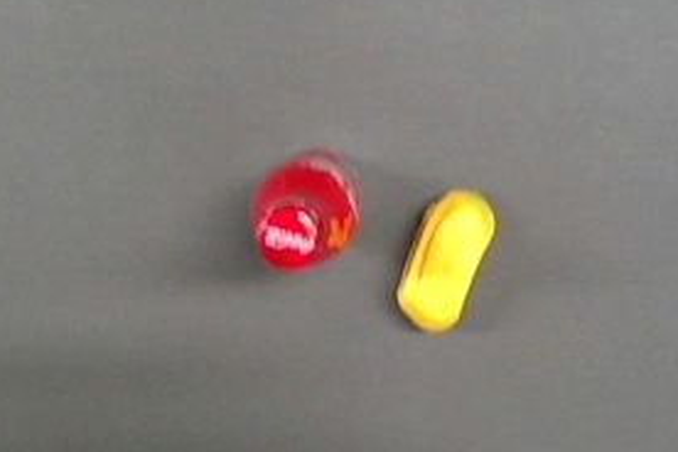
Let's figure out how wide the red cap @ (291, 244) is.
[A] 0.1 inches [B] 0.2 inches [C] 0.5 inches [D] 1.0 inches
D
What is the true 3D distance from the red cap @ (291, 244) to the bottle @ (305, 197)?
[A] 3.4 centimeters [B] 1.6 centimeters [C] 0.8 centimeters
A
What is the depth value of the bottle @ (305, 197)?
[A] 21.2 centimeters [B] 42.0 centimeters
B
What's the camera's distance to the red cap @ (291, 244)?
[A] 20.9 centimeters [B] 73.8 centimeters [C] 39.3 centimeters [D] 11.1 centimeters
C
